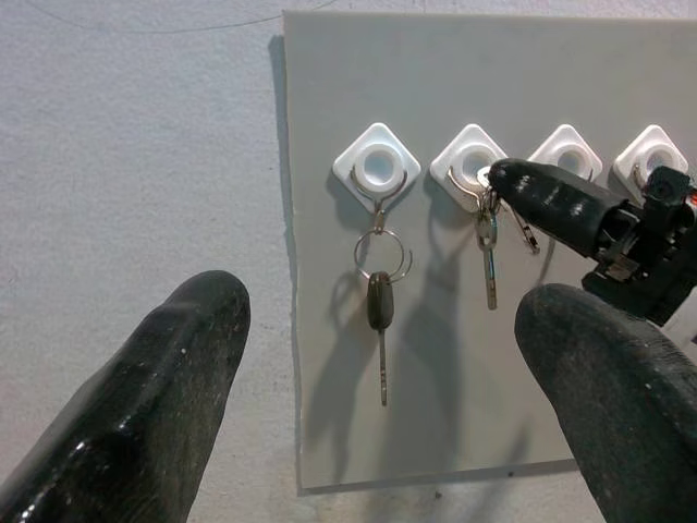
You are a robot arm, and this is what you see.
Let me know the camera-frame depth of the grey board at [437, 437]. Its depth is about 28.0 cm.
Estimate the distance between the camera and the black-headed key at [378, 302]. Around 23.8 cm.
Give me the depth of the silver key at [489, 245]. That's 26.4 cm.
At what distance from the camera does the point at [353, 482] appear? Approximately 27.5 cm.
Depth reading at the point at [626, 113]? It's roughly 27.4 cm from the lens.
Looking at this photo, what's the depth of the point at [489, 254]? I'd say 26.7 cm.
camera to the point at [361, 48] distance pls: 24.8 cm or so.
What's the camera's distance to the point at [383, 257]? Its depth is about 26.1 cm.
